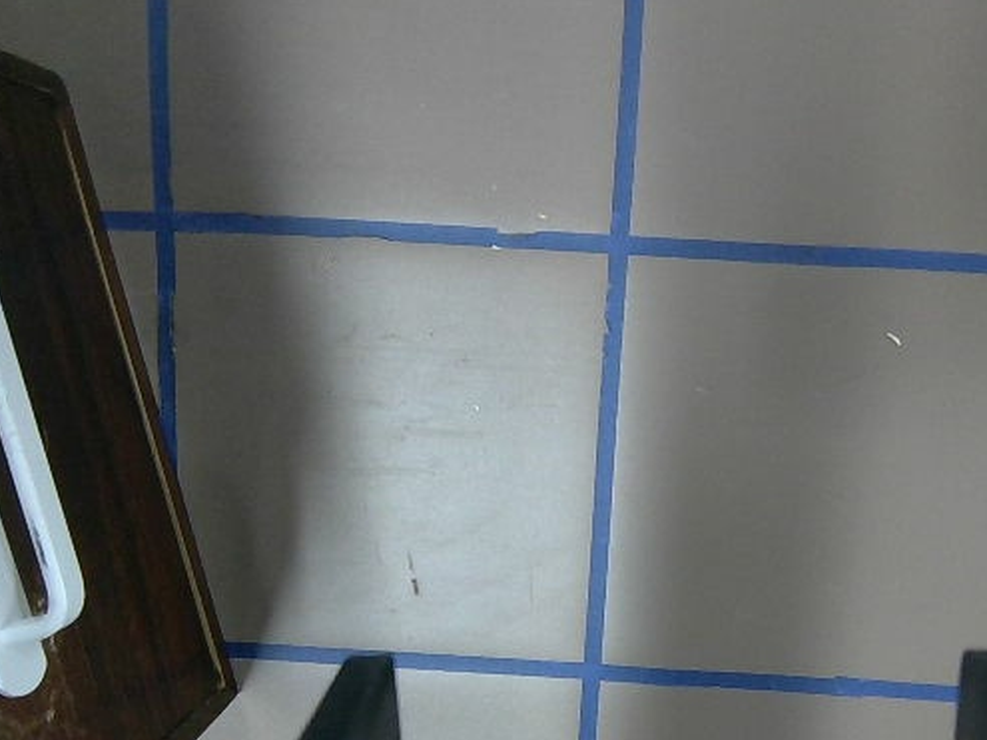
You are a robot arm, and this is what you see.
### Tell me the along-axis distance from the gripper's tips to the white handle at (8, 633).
17.1 centimeters.

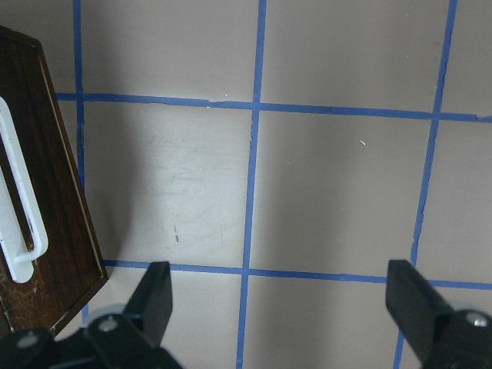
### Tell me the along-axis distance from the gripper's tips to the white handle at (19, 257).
16.8 centimeters.

